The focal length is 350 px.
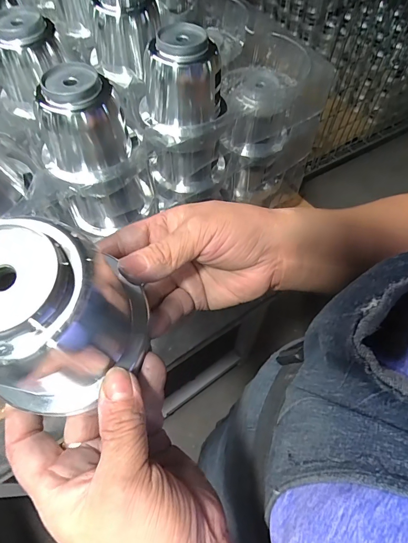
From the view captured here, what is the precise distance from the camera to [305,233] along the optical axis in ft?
0.750

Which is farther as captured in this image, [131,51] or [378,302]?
[131,51]

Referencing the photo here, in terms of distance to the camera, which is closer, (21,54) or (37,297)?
(37,297)

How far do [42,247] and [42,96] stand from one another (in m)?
0.205

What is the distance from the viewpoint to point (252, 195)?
0.525 meters

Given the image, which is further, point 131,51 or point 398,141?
point 398,141

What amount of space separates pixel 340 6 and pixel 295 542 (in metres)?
2.832

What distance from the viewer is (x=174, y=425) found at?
3.736 ft

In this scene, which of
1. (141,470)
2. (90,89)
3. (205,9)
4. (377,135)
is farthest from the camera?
(377,135)

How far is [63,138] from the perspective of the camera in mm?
291

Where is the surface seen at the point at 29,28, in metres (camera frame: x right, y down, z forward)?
(-0.157, -0.220, 0.312)

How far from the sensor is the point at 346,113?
1.629 metres

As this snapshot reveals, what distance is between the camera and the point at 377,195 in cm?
207.4

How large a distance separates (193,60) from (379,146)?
6.637ft

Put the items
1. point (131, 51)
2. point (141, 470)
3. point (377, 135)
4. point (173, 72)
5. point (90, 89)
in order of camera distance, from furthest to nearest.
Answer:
1. point (377, 135)
2. point (131, 51)
3. point (173, 72)
4. point (90, 89)
5. point (141, 470)

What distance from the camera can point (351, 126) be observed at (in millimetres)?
1734

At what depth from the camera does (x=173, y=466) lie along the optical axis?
7.31 inches

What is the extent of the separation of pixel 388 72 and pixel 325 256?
1800 millimetres

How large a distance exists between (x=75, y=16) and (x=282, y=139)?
0.299m

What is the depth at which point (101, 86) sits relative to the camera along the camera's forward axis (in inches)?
11.29

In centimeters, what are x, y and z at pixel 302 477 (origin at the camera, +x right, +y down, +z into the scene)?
(5.2, 10.8, 18.1)

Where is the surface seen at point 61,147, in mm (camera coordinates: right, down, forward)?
(-123, -107, 298)

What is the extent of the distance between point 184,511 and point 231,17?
0.570m
